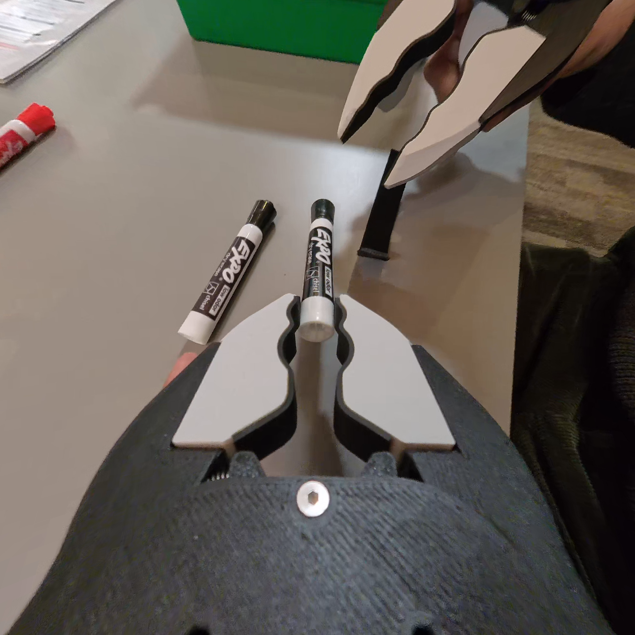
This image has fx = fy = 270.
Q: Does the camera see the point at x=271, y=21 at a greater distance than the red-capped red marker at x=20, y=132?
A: yes
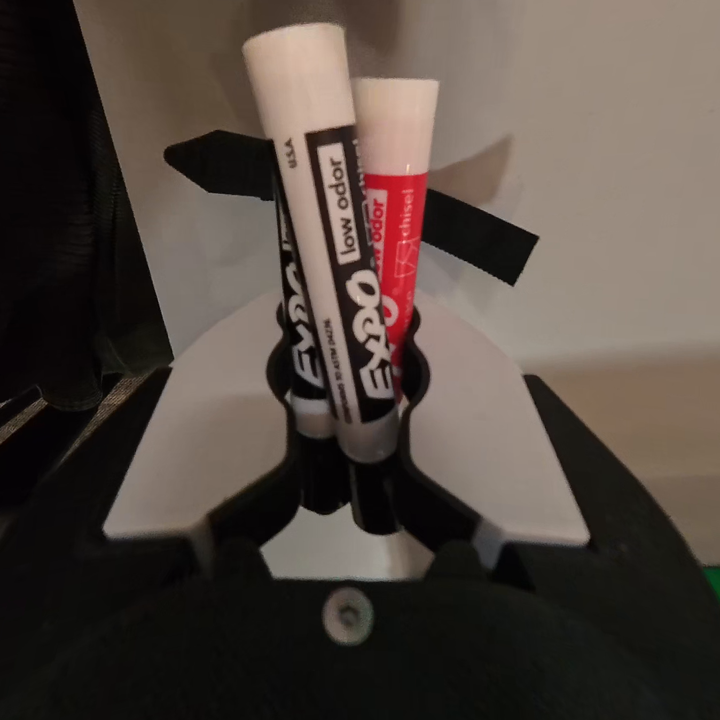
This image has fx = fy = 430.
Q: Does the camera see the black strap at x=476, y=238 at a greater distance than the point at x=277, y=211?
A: yes
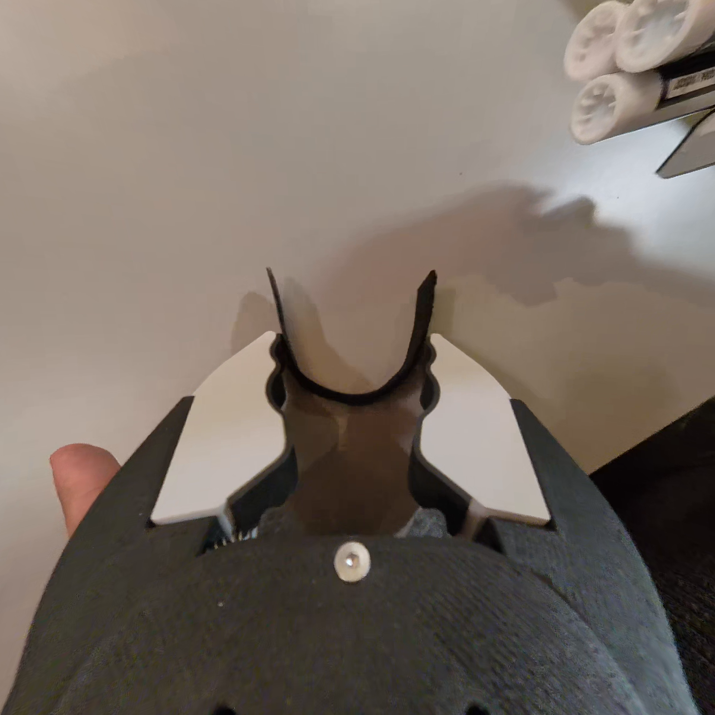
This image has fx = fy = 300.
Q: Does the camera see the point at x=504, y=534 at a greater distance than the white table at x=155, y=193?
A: no
